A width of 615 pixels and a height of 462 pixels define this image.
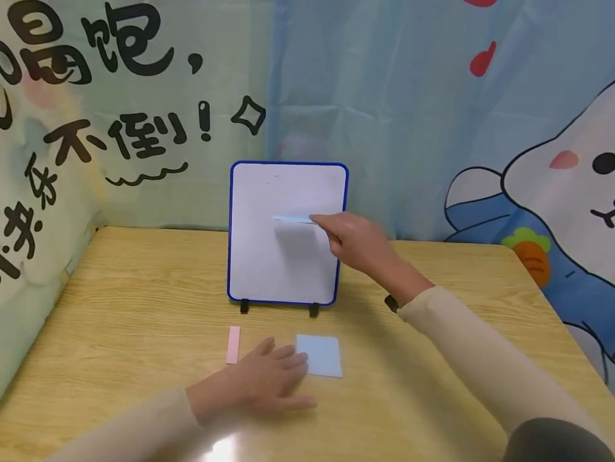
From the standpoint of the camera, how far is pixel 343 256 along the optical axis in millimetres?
508

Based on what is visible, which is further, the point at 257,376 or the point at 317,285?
the point at 317,285

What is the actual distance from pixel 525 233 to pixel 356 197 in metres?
0.412

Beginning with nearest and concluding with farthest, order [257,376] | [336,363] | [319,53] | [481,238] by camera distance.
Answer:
[257,376]
[319,53]
[336,363]
[481,238]

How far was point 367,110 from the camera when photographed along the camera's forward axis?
1.875ft

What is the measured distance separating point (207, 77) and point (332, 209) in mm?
330

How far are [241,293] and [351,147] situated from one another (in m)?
0.370

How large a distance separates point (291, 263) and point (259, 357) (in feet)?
0.624

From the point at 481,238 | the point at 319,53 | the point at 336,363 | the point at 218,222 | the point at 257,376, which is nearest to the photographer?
the point at 257,376

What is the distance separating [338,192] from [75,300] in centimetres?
57.9

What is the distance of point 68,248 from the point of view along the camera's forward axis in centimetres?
61.2

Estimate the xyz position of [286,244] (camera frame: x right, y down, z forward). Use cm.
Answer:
(-3.9, 2.8, 60.9)

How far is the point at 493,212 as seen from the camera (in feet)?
2.694

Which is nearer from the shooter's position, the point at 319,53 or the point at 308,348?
the point at 319,53

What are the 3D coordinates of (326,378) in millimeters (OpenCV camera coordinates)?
(31, 281, 578)

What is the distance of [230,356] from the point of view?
0.569 meters

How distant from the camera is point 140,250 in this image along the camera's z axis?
0.716m

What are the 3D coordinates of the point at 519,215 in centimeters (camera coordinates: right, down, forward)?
(45.6, -3.7, 82.7)

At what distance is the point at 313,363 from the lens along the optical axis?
1.941ft

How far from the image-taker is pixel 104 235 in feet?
2.404

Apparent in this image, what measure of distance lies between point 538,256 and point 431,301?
0.540 m

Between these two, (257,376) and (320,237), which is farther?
(320,237)

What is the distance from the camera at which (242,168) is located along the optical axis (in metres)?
0.587
